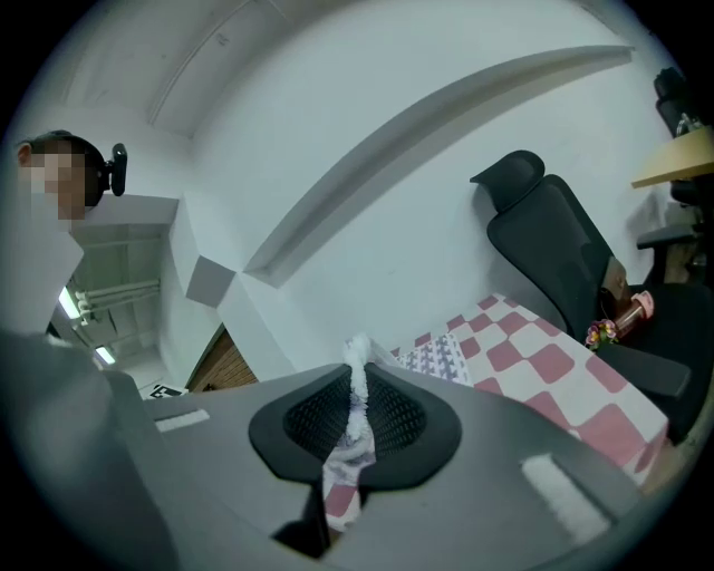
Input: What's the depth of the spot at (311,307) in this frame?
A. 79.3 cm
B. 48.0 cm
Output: A.
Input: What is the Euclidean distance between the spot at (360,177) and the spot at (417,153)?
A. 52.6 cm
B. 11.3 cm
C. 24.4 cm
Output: C.
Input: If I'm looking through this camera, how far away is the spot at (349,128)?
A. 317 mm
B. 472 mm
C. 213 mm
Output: B.
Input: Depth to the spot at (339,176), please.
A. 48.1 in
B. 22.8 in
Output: B.
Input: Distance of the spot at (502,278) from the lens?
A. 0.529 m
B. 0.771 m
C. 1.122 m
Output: A.
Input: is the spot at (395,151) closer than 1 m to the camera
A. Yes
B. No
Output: A.
